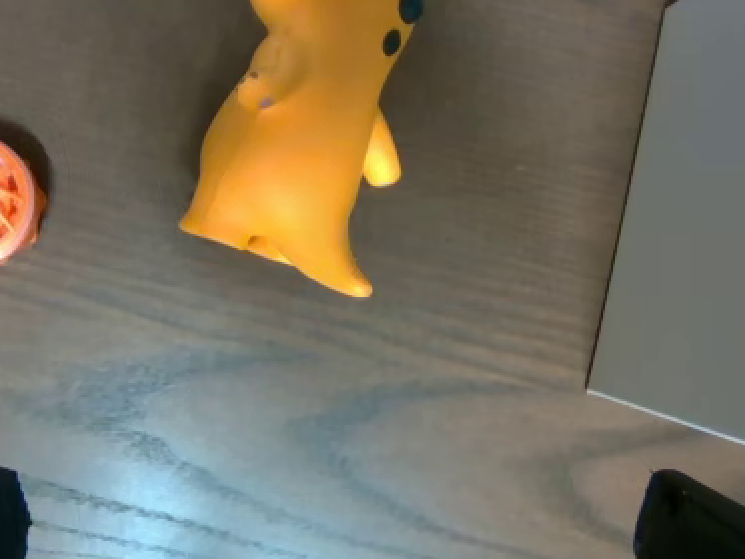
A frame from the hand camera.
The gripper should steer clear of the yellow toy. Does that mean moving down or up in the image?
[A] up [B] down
B
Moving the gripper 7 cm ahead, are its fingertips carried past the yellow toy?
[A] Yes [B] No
B
